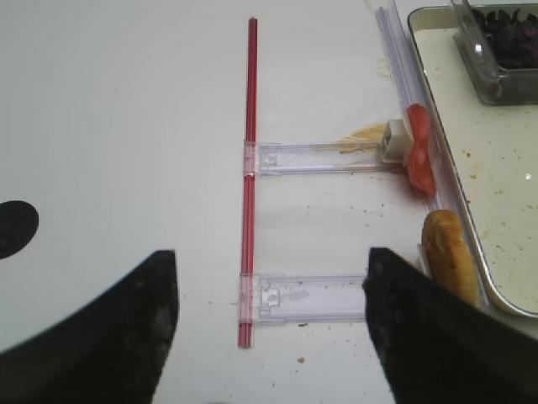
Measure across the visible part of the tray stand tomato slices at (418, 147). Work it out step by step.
Physical size: about 8.1 cm
Edge pixels: (415, 103), (422, 192)
Apparent size = sqrt((422 - 415)^2 + (192 - 103)^2) = 89 px
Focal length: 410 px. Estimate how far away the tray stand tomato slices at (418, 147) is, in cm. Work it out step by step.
Distance = focal length * physical size / apparent size = 410 * 8.1 / 89 = 37.3 cm
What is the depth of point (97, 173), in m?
0.40
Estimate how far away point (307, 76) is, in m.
0.47
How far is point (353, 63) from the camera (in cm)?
47.9
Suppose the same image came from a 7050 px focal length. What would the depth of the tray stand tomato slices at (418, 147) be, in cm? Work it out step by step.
Distance = focal length * physical size / apparent size = 7050 * 8.1 / 89 = 641.6 cm
